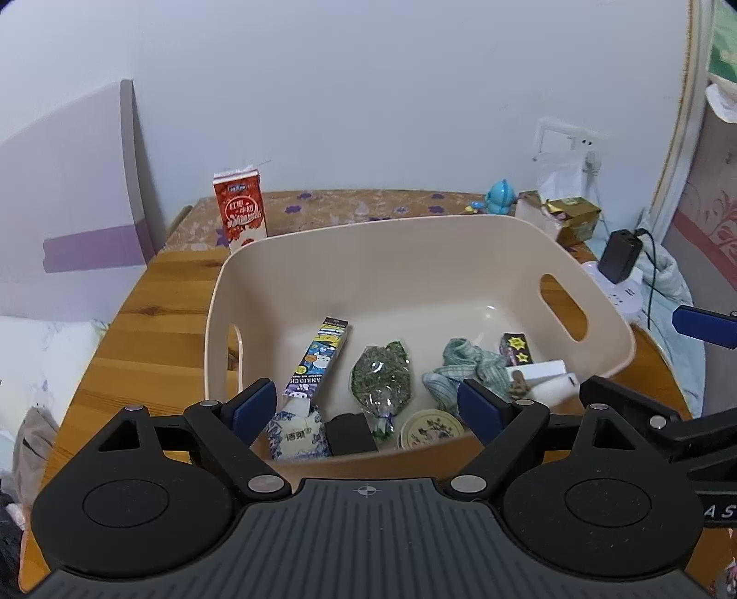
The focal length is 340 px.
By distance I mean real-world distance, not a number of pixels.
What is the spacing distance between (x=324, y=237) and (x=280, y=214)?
0.303 metres

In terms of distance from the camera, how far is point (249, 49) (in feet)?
1.460

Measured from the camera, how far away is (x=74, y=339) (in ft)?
2.126

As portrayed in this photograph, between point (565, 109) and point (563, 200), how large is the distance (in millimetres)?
215

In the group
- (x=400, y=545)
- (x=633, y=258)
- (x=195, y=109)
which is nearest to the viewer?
(x=400, y=545)

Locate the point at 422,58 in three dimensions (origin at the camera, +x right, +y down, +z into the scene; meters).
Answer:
(0.091, -0.413, 0.471)

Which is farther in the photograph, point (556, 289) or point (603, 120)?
point (603, 120)

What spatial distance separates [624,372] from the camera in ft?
1.043

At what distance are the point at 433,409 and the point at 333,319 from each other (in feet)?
0.446

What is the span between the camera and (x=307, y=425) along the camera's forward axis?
0.842ft

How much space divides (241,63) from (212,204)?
279 mm

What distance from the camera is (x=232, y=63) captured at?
46.0cm

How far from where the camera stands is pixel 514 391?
266 mm

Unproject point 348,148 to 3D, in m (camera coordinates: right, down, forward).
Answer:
(-0.038, -0.281, 0.585)

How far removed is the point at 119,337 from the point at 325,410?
0.944 feet

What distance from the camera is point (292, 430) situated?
0.254 metres

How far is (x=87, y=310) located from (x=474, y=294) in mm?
882

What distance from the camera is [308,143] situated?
57.5 cm

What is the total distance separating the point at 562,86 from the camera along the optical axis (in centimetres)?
48.1

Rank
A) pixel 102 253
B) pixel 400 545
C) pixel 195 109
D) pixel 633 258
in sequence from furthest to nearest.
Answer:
1. pixel 102 253
2. pixel 195 109
3. pixel 633 258
4. pixel 400 545

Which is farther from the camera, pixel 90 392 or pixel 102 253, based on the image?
pixel 102 253

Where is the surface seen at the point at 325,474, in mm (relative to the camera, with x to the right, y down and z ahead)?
(-21, 84, 152)

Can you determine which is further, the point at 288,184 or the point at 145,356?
the point at 288,184
